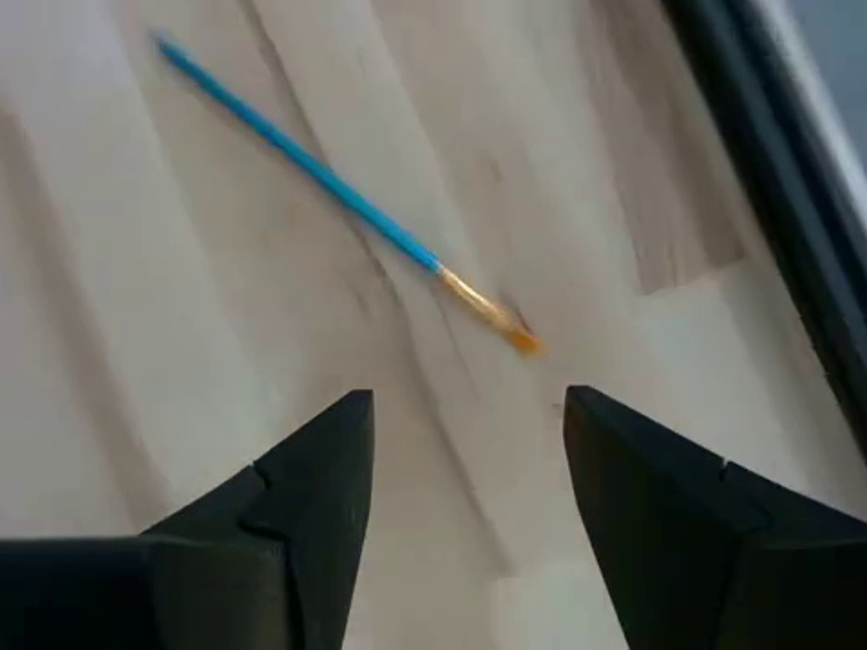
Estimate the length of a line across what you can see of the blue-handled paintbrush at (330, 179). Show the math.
Real size ≈ 18.1 cm
Endpoints: (155, 36), (538, 350)
Size in pixels = √((538 − 155)² + (350 − 36)²) = 495 px
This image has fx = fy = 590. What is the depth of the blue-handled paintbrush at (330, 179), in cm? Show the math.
Distance = focal length × real size / size in pixels = 590 × 18.1 / 495 = 21.6 cm
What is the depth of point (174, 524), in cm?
6.3
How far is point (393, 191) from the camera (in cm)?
21.2
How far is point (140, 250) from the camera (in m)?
0.209
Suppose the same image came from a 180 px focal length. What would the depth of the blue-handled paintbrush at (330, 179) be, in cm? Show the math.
Distance = focal length × real size / size in pixels = 180 × 18.1 / 495 = 6.6 cm
